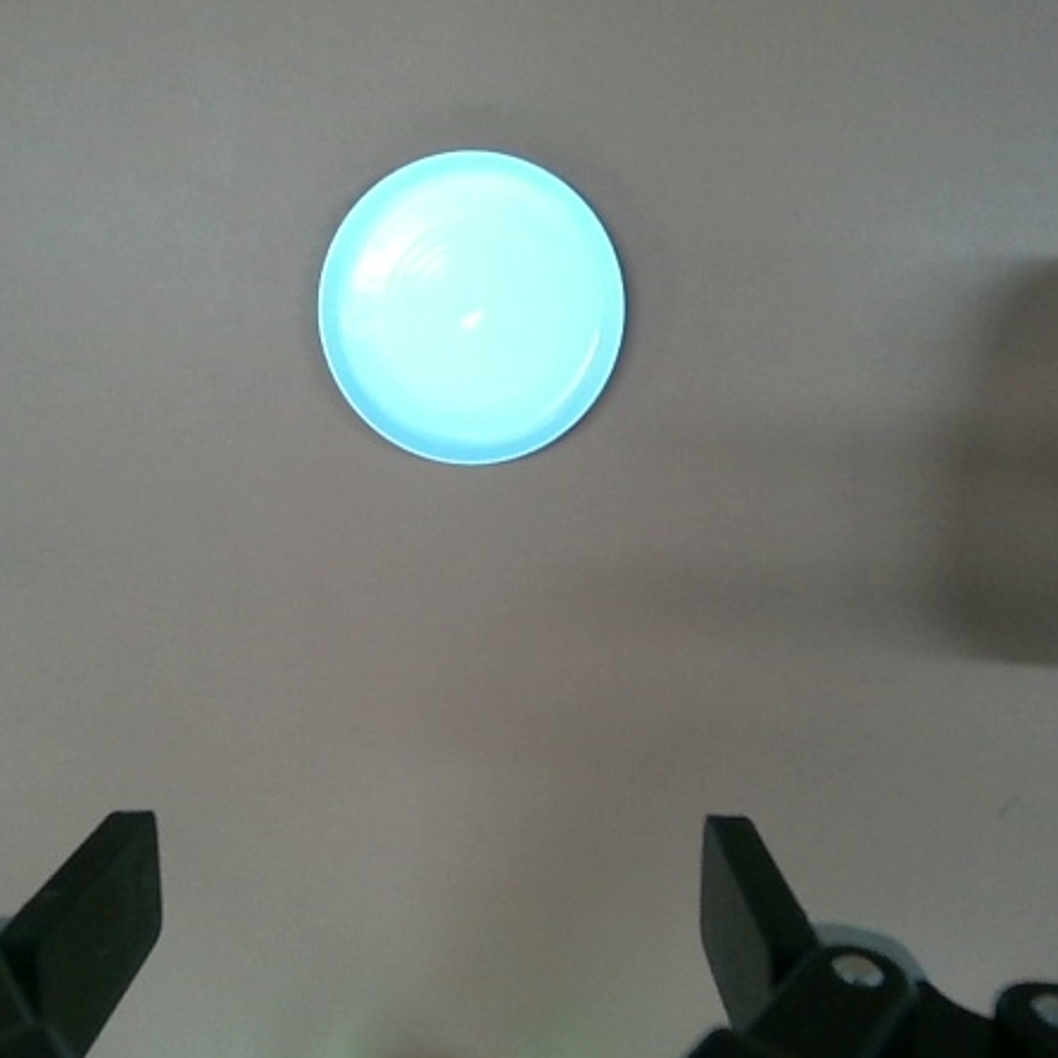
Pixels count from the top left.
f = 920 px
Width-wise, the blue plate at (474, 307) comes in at 18.7 centimeters.
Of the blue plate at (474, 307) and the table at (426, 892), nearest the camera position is the blue plate.
